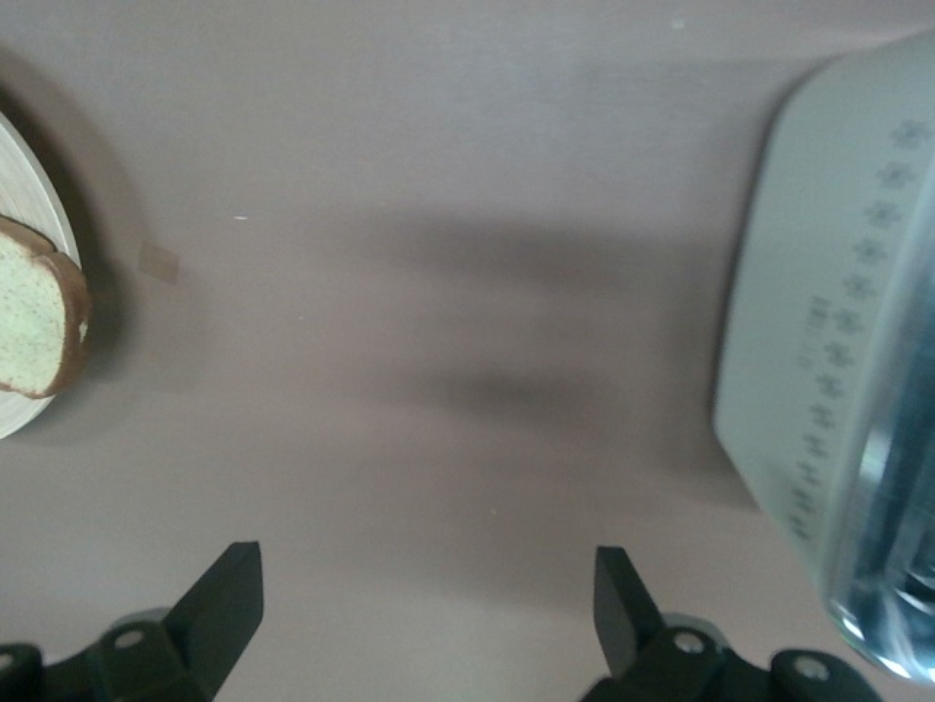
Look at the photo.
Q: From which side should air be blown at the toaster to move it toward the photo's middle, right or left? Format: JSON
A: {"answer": "right"}
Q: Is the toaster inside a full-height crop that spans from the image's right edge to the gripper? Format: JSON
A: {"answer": "yes"}
